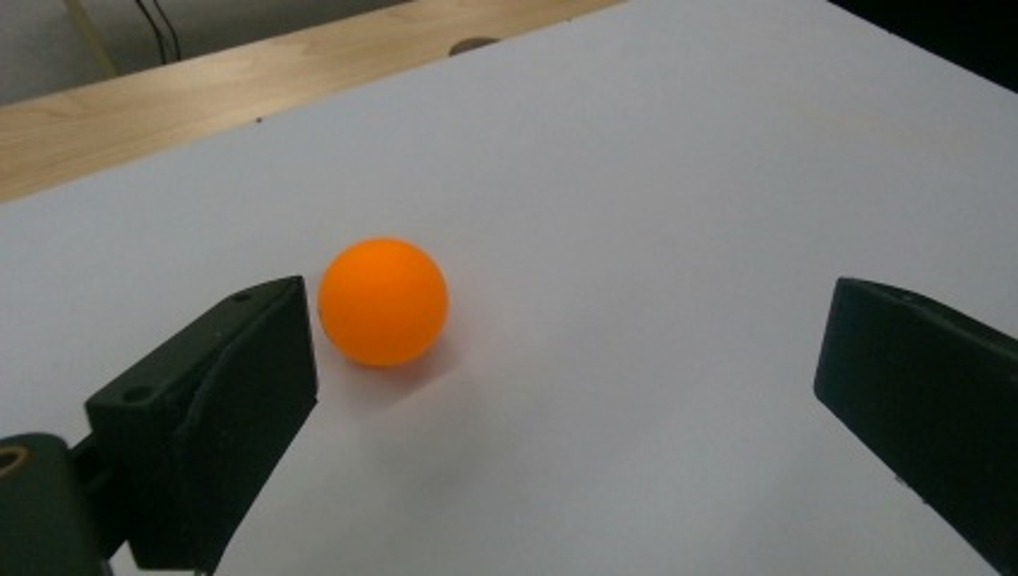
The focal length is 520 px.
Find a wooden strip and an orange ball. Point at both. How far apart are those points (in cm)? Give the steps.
Wooden strip: at (99, 126), depth ≈ 26.2 cm
Orange ball: at (382, 294), depth ≈ 15.4 cm
Offset across the image ≈ 19.0 cm
Depth offset = 26.2 - 15.4 = 10.8 cm
Total distance = √(offset across the image² + depth offset²) = √(19.0² + 10.8²) = 21.9 cm
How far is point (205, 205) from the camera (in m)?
0.21
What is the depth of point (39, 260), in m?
0.19
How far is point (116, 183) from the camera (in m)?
0.21
